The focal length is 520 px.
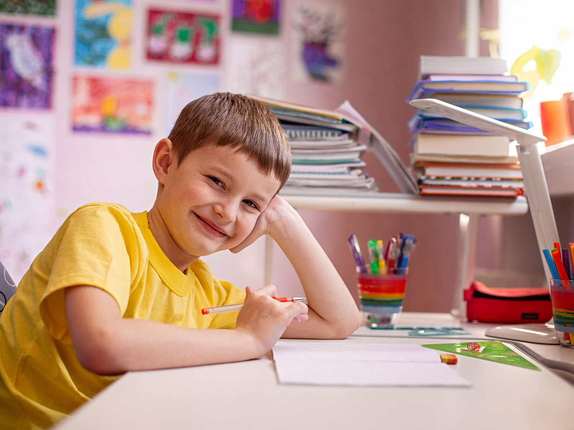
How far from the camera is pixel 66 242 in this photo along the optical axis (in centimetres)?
65

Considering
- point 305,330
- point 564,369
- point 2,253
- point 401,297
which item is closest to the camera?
point 564,369

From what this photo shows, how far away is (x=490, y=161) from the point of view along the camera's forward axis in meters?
1.12

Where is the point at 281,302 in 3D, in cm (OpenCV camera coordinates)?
(-1, 12, 74)

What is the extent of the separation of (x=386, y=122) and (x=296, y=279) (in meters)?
0.72

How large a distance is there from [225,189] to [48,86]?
1.57 meters

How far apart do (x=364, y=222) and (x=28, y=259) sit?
1319mm

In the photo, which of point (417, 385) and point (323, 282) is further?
point (323, 282)

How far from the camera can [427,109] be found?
88 cm

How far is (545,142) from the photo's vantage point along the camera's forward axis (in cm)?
135

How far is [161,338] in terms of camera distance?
1.95ft

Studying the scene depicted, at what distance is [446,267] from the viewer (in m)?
2.07

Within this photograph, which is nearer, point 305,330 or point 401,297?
point 305,330

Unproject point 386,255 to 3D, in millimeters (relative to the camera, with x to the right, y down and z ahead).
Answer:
(208, 85, 1102)

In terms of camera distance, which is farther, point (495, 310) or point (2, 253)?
point (2, 253)

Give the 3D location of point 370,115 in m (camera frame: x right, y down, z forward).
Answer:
(0.33, -0.40, 2.09)

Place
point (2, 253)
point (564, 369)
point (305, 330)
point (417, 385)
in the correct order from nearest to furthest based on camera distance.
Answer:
point (417, 385), point (564, 369), point (305, 330), point (2, 253)

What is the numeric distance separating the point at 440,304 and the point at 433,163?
1.07 metres

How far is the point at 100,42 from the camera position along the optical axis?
205 cm

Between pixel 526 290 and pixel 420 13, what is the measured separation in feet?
4.36

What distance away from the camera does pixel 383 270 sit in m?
1.08

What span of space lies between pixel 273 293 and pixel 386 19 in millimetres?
1647

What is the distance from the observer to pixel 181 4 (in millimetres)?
2075
